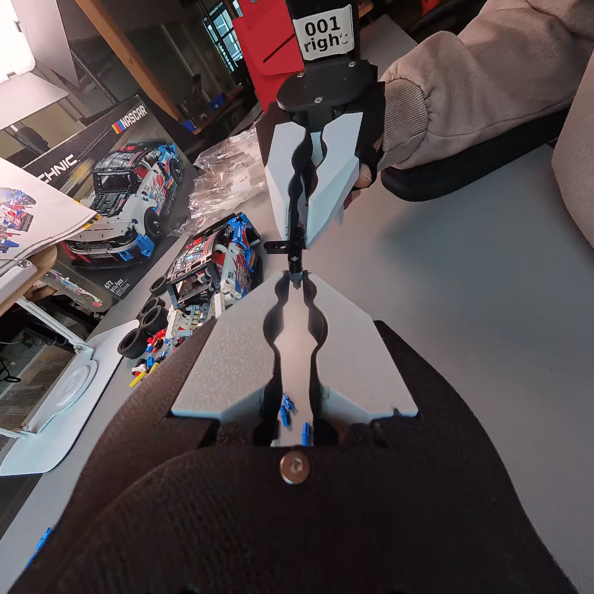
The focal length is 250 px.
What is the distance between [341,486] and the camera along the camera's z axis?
0.047m

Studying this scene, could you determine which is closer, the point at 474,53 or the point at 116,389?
the point at 474,53

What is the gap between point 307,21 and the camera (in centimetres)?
17.0

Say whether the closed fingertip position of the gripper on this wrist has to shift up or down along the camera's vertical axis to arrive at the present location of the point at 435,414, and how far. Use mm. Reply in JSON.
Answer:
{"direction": "down", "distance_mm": 45}

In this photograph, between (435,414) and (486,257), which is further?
(486,257)

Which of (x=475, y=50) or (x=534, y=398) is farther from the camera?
(x=475, y=50)

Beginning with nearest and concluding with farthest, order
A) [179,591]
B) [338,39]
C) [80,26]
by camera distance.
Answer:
[179,591] → [338,39] → [80,26]

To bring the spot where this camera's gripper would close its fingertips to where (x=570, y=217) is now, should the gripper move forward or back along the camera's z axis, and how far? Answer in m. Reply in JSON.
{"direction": "forward", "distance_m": 0.037}

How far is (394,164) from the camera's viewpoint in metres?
0.291

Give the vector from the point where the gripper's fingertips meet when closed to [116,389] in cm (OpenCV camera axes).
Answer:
(-24.9, 14.1, 19.1)

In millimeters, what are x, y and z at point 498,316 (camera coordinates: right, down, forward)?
(138, 14, 171)

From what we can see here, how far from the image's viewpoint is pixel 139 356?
0.367 meters

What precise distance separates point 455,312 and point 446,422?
0.151 metres

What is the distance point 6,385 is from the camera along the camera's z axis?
2709 millimetres

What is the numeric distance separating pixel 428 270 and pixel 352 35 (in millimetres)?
185

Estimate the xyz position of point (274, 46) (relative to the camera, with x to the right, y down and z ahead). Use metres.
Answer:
(-0.068, -0.757, 0.753)

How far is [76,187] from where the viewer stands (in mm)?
482

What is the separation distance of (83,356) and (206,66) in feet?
19.523

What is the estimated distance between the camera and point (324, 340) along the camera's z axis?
8.7 centimetres

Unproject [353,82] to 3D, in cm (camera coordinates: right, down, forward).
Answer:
(4.0, -15.3, 17.7)

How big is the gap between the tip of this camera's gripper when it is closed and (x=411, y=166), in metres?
0.225

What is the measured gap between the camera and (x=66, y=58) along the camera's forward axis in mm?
450

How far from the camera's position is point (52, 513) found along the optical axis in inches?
10.00

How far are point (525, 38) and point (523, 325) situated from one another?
256 mm

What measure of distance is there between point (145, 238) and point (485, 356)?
66.0 centimetres

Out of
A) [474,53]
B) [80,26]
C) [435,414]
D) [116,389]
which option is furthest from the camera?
[80,26]
